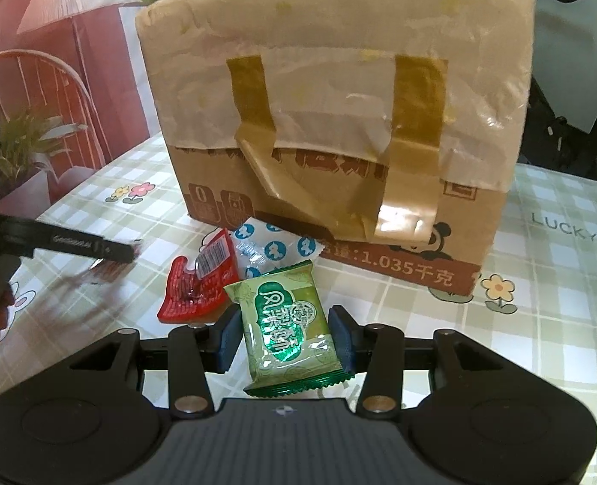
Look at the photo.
distance between the spot at pixel (x=435, y=273) and the spot at pixel (x=55, y=46) (metres): 0.663
the spot at pixel (x=435, y=273) camera distance (metres): 0.219
depth to the spot at pixel (x=229, y=50) (metres): 0.180
the spot at pixel (x=55, y=46) z distance from camera (metres): 0.364
more remote of the spot at pixel (x=487, y=265) and the spot at pixel (x=428, y=22): spot at pixel (x=487, y=265)
est. distance the spot at pixel (x=460, y=267) to the spot at pixel (x=229, y=50) (metres): 0.215
the spot at pixel (x=235, y=57) camera distance (metres): 0.181
viewer distance to the spot at pixel (x=460, y=267) (metres): 0.204
